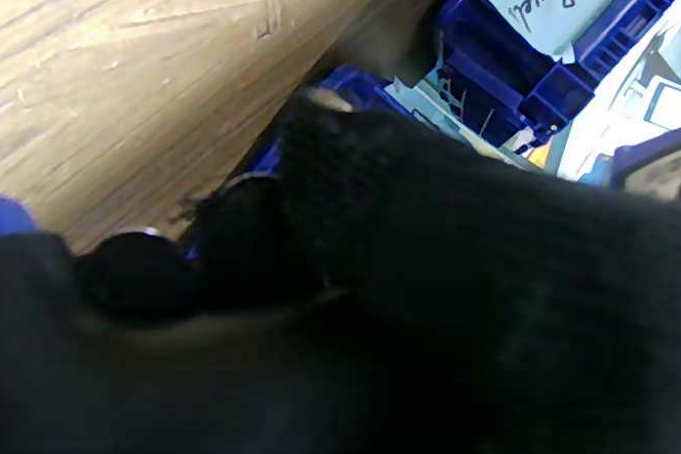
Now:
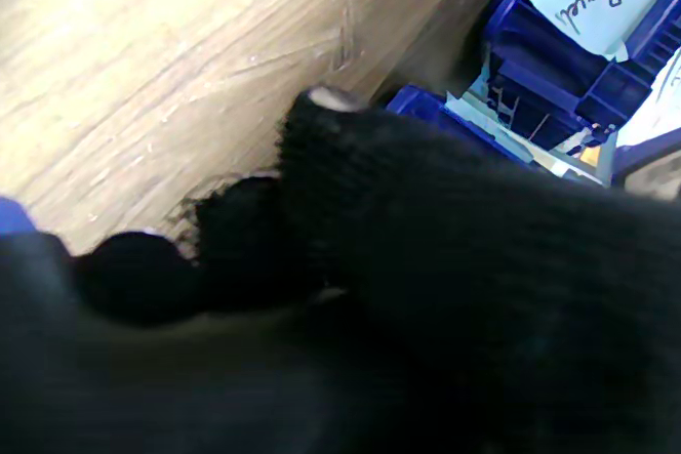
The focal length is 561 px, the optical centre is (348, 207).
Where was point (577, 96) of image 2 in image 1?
[522, 95]
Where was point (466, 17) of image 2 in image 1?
[417, 3]
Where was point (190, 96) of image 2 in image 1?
[70, 44]
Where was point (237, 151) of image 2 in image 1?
[139, 111]
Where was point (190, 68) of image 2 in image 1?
[67, 11]
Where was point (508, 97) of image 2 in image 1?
[456, 89]
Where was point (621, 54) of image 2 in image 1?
[567, 56]
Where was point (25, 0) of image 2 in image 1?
out of view
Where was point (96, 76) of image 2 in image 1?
out of view
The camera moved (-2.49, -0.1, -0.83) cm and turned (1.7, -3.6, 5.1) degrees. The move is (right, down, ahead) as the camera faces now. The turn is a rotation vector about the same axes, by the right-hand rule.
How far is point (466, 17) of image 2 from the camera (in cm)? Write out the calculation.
In image 1: (417, 3)
Lens distortion: small
Without the rotation = (417, 3) rotated by (-1.7, 3.6, -5.1) degrees = (434, 13)
Parallax in x = 434 − 466 = -32 px
Pixels from centre = 434 − 348 = 86 px
Depth = (focal length × move right − pixels from centre × move ahead) / parallax = (561 × (-2.49) − 86 × (-0.83)) / (-32) = (-1396.89 − (-71.38)) / (-32) = -1325.51 / (-32) = 41.4 cm
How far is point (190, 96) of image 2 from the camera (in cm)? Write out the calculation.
In image 1: (70, 44)
Lens distortion: small
Without the rotation = (70, 44) rotated by (-1.7, 3.6, -5.1) degrees = (102, 89)
Parallax in x = 102 − 190 = -88 px
Pixels from centre = 102 − 348 = -246 px
Depth = (focal length × move right − pixels from centre × move ahead) / parallax = (561 × (-2.49) − (-246) × (-0.83)) / (-88) = (-1396.89 − 204.18) / (-88) = -1601.07 / (-88) = 18.2 cm
